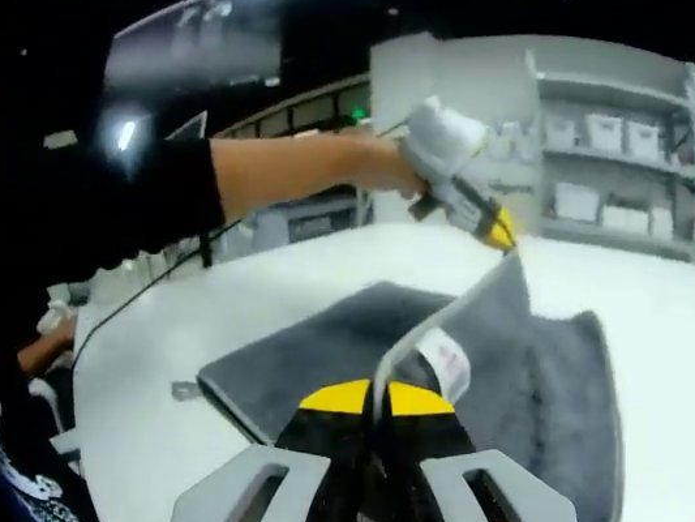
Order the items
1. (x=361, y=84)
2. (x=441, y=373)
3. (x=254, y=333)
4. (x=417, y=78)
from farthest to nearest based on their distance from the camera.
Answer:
(x=361, y=84), (x=417, y=78), (x=254, y=333), (x=441, y=373)

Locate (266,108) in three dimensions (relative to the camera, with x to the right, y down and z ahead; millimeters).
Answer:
(-1471, -2663, 4233)

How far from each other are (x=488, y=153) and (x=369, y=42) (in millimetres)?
1903

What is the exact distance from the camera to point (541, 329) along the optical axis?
0.886 ft

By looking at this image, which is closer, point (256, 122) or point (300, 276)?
point (300, 276)

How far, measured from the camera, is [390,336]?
0.307m

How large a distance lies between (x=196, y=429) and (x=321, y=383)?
4.96 inches

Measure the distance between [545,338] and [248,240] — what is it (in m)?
2.540

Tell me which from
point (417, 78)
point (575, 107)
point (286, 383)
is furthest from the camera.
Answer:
point (417, 78)

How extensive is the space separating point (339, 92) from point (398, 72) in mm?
1417

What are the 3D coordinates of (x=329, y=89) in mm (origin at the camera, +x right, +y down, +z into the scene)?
(-306, -2493, 3489)

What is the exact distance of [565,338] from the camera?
241 millimetres

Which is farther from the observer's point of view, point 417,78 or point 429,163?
point 417,78

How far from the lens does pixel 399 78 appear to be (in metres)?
2.459

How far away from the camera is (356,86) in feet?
11.210

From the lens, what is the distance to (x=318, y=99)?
381.8 cm

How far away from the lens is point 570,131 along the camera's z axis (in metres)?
1.449

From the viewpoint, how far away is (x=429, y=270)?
1.842ft

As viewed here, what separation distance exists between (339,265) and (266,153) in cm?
38.3

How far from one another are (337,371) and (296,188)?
200 mm

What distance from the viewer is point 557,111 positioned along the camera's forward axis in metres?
1.744

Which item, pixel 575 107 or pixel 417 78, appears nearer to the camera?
pixel 575 107

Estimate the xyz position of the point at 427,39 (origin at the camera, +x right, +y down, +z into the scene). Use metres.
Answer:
(0.792, -2.343, 2.156)
